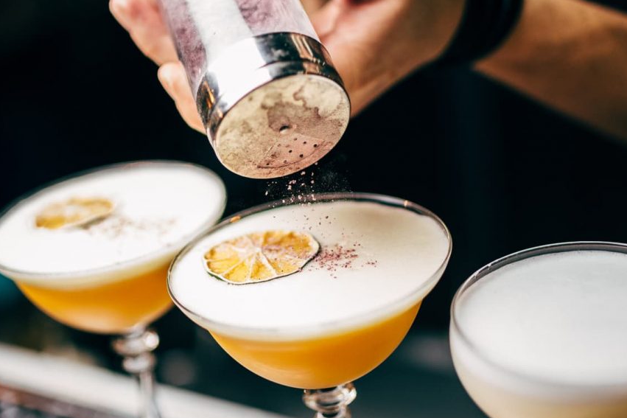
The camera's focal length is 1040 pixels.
1. Depth to the glass stem @ x=144, y=379, please.
about 18.2 in
2. Tell me if the glass rim @ x=323, y=326 is nearer to the camera than 30 in. Reply YES or NO.
YES
3. How much distance separates the camera from the stainless steel shaker cap @ x=272, y=105?
about 12.0 in
4. Which object has the greater depth, pixel x=592, y=362 or the orange cocktail liquid @ x=321, y=354?
the orange cocktail liquid @ x=321, y=354
